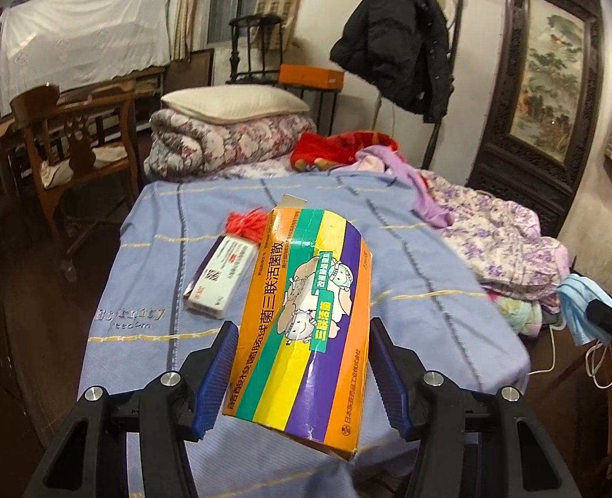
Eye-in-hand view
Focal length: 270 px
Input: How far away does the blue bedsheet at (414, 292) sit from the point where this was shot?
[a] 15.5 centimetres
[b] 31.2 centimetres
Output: [b]
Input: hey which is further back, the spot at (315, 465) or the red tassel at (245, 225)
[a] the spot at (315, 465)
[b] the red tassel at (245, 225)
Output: [b]
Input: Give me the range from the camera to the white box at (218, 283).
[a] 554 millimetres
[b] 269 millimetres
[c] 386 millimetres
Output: [b]
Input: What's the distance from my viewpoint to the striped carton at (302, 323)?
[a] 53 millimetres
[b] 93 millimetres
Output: [b]
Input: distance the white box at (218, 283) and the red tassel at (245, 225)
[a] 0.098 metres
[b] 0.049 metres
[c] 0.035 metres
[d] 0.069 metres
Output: [a]
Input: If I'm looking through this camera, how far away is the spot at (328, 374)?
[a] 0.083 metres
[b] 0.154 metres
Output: [a]
